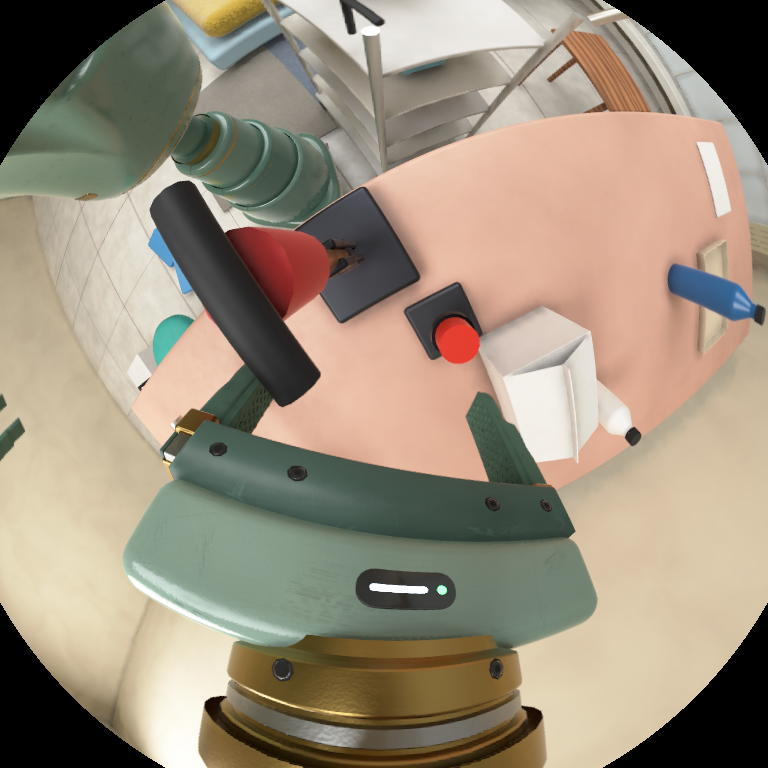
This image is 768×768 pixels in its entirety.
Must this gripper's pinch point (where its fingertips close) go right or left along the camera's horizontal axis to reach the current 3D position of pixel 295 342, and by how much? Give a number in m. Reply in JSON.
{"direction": "left", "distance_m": 0.030}

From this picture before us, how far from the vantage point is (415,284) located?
1.247 feet

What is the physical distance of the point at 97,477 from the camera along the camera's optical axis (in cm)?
126.5

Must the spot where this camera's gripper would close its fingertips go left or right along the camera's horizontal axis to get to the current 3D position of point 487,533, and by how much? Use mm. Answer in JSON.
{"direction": "right", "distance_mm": 24}

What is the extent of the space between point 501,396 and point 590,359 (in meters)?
0.15

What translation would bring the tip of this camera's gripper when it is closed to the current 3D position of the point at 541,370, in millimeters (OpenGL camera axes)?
(183, 15, -120)

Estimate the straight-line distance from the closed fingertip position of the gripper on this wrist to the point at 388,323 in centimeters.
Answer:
27.6

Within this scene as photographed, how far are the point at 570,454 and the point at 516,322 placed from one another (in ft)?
0.74

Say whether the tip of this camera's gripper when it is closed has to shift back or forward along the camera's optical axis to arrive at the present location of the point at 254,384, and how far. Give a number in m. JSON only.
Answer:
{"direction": "back", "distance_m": 0.051}

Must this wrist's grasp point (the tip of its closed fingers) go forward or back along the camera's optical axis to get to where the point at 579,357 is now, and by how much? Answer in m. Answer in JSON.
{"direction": "forward", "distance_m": 0.113}

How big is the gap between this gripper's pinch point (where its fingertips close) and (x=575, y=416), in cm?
27.3

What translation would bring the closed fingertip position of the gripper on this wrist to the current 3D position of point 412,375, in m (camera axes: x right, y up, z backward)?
(0.049, 0.014, -0.302)

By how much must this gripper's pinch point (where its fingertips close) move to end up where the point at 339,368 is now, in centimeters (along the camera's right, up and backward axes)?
(-7.7, 2.6, -29.9)

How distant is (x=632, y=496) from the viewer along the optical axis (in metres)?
0.51

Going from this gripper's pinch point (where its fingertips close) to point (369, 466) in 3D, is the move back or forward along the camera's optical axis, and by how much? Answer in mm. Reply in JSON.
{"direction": "back", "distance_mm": 88}

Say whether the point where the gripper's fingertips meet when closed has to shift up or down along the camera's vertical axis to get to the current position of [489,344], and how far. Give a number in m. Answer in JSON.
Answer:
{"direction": "up", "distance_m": 0.059}

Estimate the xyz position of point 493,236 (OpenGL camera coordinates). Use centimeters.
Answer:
(16.5, 22.3, -33.6)

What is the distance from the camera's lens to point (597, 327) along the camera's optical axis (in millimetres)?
392

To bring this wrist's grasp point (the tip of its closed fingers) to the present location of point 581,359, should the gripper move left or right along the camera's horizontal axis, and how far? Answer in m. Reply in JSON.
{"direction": "right", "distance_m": 0.247}
